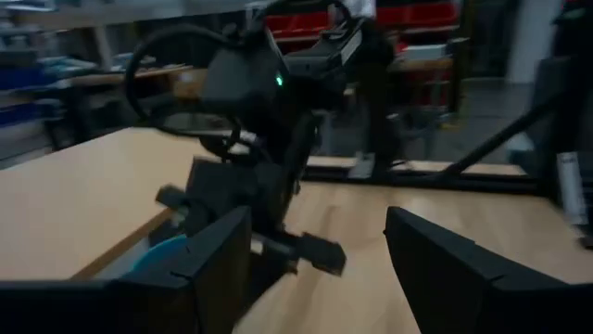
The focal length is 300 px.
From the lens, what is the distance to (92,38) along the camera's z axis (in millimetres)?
4515

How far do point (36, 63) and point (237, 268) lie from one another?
442.4 cm

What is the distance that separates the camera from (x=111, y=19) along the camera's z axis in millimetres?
4595

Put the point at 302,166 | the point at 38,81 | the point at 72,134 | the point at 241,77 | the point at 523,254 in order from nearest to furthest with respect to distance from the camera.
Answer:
1. the point at 241,77
2. the point at 302,166
3. the point at 523,254
4. the point at 38,81
5. the point at 72,134

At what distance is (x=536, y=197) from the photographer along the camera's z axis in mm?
685

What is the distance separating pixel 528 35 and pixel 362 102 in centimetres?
570.5

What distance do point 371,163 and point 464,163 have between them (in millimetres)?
247

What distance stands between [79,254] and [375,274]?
52.2 centimetres

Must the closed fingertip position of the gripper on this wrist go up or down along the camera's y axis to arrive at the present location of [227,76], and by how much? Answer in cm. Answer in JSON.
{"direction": "up", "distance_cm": 9.2}

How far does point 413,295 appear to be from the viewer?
0.088 meters

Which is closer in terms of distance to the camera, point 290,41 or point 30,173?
point 30,173

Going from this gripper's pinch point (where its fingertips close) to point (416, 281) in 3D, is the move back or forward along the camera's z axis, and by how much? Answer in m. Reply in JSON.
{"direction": "back", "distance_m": 0.023}

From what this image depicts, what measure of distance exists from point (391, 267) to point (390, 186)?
1.035 ft

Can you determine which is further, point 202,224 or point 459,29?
point 459,29

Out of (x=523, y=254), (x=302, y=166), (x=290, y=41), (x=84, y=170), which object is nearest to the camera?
(x=302, y=166)

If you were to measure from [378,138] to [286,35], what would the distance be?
13.842 ft

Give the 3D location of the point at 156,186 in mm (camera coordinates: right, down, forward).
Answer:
(-371, 43, 778)

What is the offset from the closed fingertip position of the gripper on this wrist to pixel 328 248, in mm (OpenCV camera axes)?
(13, 41, 124)

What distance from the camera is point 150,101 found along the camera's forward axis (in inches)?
147.29

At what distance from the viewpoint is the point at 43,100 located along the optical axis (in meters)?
3.381

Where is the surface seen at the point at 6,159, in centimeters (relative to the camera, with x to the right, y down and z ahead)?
(-324.2, -12.4, 330.2)

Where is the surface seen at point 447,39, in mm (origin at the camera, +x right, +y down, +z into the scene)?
(1896, -1669, 3797)

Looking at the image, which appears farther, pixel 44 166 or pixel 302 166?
pixel 44 166

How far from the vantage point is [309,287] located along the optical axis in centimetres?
48.2

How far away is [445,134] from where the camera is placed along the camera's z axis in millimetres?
3733

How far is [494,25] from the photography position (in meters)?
4.884

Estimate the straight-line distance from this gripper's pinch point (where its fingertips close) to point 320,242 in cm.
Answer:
13.3
